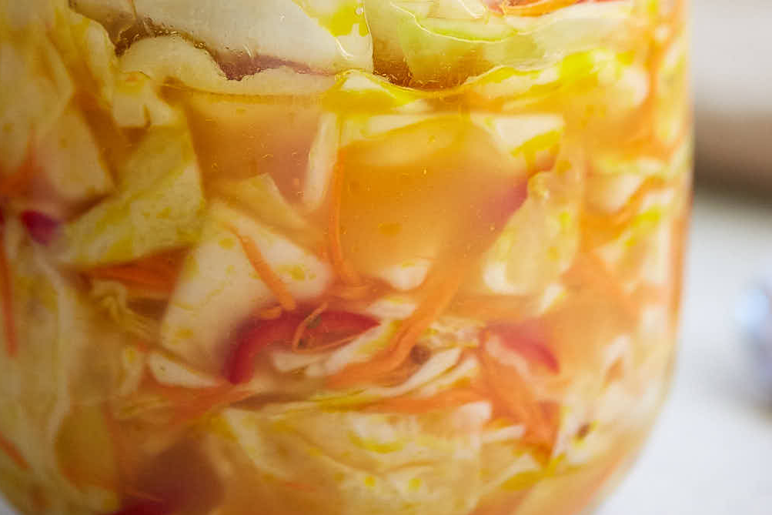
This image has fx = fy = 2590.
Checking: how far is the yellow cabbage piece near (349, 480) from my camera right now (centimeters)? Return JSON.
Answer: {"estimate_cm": 45.0}
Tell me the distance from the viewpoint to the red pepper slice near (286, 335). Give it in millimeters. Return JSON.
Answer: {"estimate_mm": 443}
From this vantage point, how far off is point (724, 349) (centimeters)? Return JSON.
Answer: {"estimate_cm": 57.1}
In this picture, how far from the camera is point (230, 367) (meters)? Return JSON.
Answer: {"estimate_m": 0.445}
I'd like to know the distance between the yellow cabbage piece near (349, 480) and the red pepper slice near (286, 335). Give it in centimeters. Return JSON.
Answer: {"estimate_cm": 2.9}
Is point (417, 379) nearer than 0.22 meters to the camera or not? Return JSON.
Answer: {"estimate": false}
